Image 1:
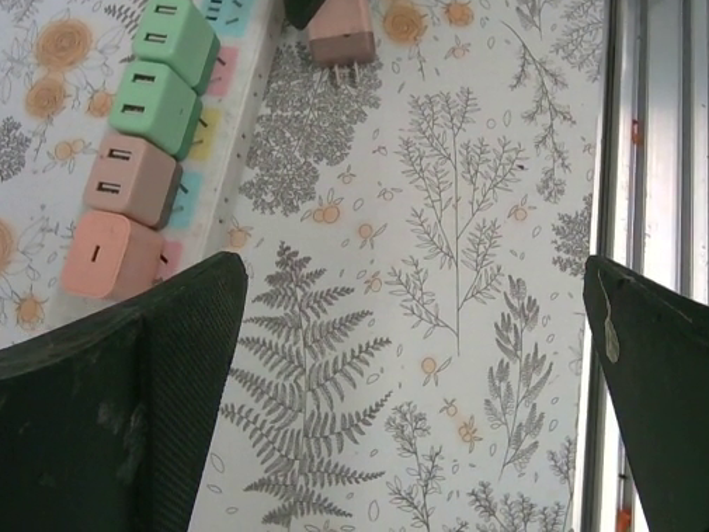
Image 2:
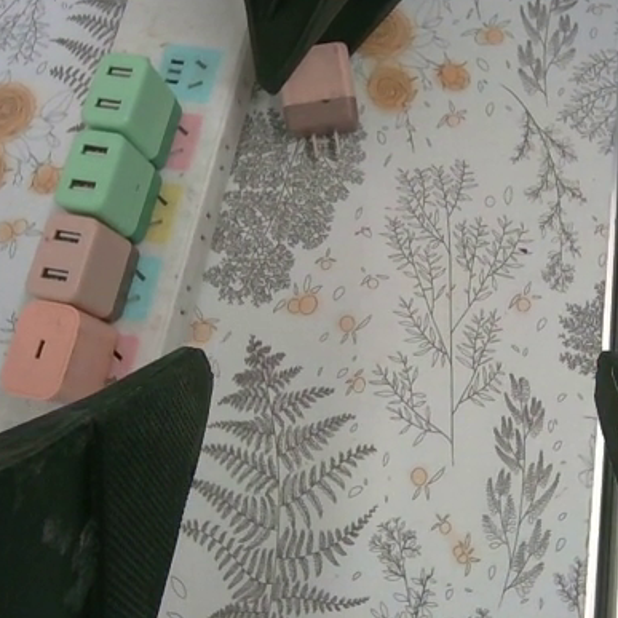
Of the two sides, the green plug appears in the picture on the left.
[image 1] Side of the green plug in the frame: left.
